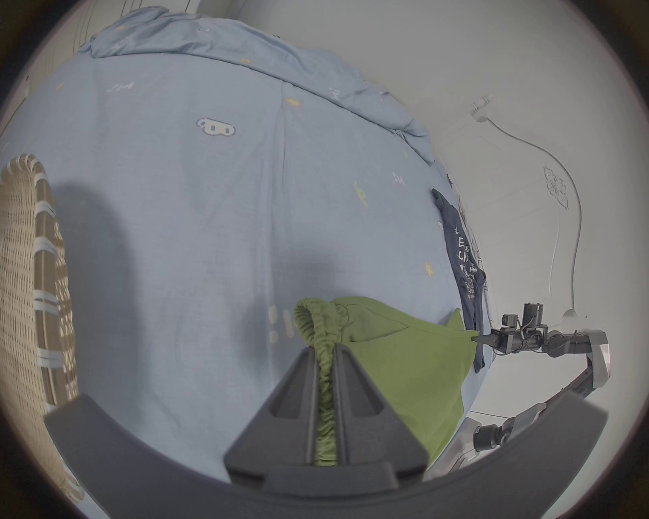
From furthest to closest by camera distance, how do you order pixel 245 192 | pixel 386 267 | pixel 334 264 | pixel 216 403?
pixel 386 267, pixel 334 264, pixel 245 192, pixel 216 403

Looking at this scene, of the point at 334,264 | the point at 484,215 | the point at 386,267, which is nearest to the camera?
the point at 334,264

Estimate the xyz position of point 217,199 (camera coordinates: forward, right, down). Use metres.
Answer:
(0.151, -0.107, -0.059)

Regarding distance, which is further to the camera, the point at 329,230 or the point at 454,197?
the point at 454,197

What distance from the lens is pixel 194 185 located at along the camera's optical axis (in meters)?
0.14

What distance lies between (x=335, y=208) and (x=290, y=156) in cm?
10.0

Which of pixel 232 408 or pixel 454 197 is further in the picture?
pixel 454 197

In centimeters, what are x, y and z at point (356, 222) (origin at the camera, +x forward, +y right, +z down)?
(25.5, 4.7, -5.5)

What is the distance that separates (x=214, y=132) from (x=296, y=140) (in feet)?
0.40

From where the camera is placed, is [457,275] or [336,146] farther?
[457,275]

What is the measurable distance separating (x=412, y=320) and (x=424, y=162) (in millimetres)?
758

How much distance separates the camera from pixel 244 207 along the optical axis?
0.543 ft

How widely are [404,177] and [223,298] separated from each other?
0.51 m

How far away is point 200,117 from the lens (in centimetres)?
15.9

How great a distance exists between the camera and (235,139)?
182 mm

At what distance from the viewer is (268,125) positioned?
219mm

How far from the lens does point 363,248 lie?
0.806 feet

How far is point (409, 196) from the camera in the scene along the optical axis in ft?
1.35

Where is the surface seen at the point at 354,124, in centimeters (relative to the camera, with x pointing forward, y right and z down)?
(38.8, 7.8, -35.6)

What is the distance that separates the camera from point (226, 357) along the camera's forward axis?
0.12m

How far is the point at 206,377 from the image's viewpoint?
0.10 m

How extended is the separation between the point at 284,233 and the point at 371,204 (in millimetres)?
182

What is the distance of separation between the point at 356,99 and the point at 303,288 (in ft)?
1.81
